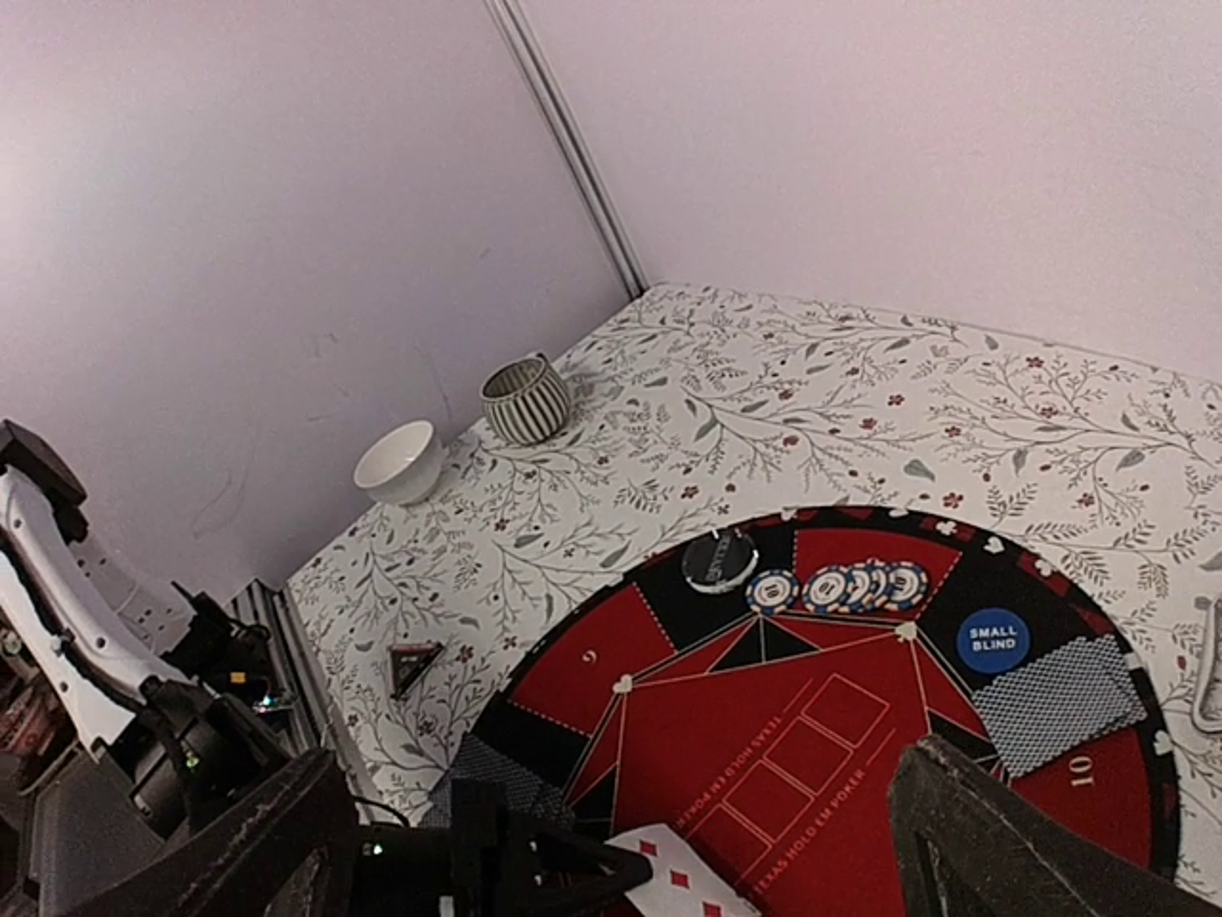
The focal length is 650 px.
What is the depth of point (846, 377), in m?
0.624
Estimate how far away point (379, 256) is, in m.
0.801
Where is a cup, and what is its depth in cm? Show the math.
Position in the image: (527, 402)
Opposite edges: (489, 421), (565, 383)
Apparent size = √((565 - 489)² + (421 - 383)²) = 85 px
Real size ≈ 9.7 cm
Distance = focal length × real size / apparent size = 650 × 9.7 / 85 = 74.2 cm
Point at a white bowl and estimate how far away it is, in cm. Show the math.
Position in the image: (396, 472)
Opposite edges: (372, 498), (436, 434)
Apparent size = √((436 - 372)² + (498 - 434)²) = 91 px
Real size ≈ 10.8 cm
Distance = focal length × real size / apparent size = 650 × 10.8 / 91 = 77.1 cm
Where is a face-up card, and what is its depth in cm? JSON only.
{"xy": [684, 889], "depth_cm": 28.3}
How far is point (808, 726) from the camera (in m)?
0.369
